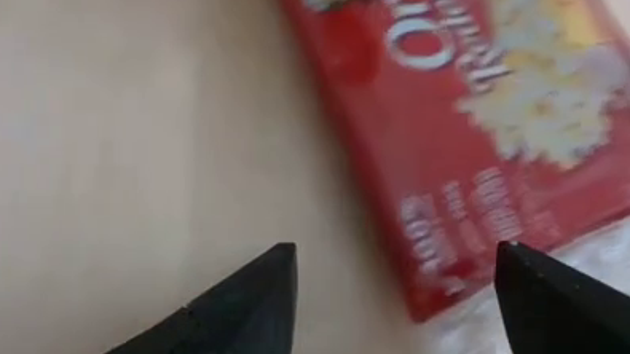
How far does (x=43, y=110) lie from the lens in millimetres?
111

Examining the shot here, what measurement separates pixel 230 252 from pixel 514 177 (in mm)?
69

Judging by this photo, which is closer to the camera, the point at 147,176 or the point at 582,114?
the point at 147,176

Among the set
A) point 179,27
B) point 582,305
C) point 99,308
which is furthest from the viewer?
point 179,27

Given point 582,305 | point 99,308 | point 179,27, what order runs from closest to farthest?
point 582,305, point 99,308, point 179,27

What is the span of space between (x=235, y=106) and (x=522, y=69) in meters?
0.076

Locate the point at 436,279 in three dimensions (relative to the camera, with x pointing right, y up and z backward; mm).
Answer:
(26, -22, -111)

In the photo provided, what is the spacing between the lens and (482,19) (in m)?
0.136

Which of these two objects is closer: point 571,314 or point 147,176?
point 571,314

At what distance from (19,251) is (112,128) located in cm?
3.1

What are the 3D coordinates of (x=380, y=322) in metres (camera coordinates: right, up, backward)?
(0.015, -0.033, -0.117)

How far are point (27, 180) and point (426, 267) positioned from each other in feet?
0.276

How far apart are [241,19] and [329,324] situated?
0.078 meters

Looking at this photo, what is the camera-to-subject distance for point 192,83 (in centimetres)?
12.3

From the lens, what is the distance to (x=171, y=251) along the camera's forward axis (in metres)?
0.110

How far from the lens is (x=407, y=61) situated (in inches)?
4.89

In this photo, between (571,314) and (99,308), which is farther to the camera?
(99,308)

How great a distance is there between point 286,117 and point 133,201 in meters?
0.041

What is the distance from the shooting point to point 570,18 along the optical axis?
0.481 feet

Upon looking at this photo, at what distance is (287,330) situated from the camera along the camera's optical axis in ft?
0.311

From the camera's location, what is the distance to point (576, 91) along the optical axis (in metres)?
0.137

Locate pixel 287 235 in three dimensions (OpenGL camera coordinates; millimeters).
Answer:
(-6, -13, -118)

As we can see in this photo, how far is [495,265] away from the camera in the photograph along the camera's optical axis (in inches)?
4.50
